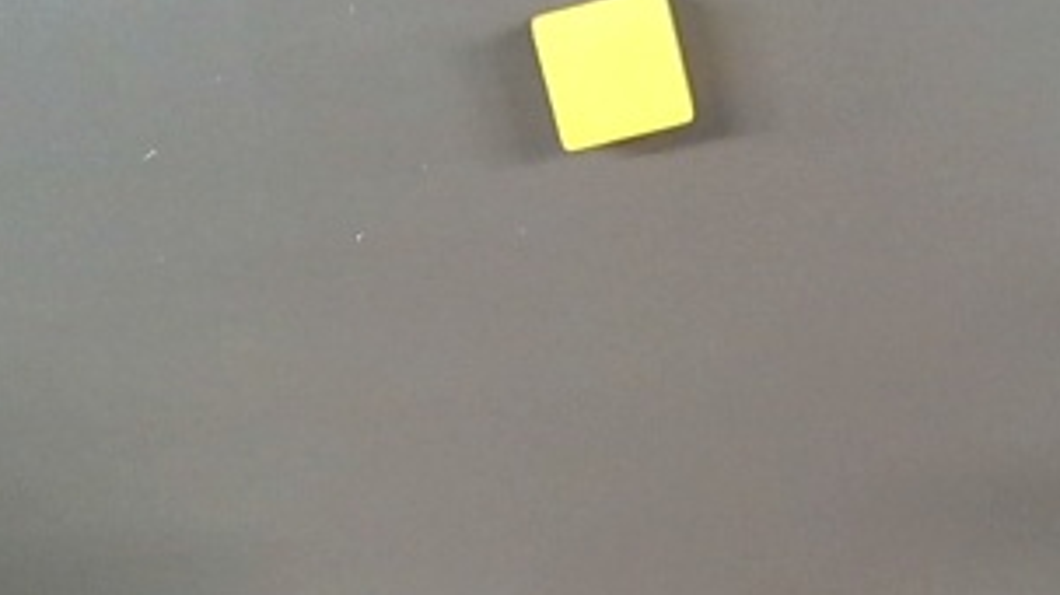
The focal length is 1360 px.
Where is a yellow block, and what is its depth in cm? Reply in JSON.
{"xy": [613, 64], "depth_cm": 48.8}
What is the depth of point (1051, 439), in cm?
57.5
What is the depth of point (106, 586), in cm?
60.6
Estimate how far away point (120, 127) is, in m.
0.546
